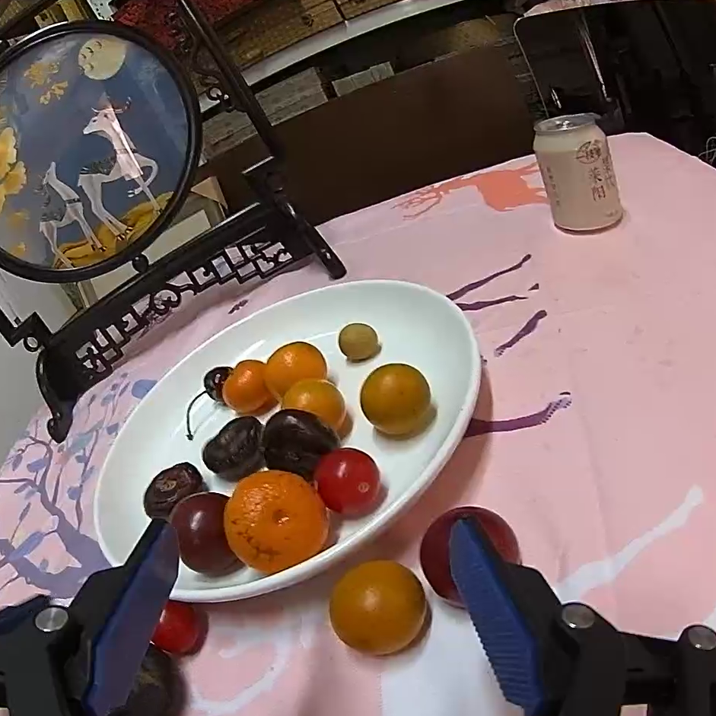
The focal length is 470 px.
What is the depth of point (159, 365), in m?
0.487
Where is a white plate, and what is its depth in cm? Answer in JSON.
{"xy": [423, 330], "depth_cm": 28.3}
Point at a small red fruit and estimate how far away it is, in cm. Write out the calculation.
Pixel: (347, 475)
Edges: (344, 447), (349, 514)
Apparent size = √((349 - 344)² + (514 - 447)²) = 67 px
Actual size ≈ 3.0 cm
Depth = focal length × actual size / apparent size = 470 × 3.0 / 67 = 21.0 cm
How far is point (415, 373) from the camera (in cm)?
22.6
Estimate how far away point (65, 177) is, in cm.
41.4
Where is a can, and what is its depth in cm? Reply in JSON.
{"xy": [571, 144], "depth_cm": 27.2}
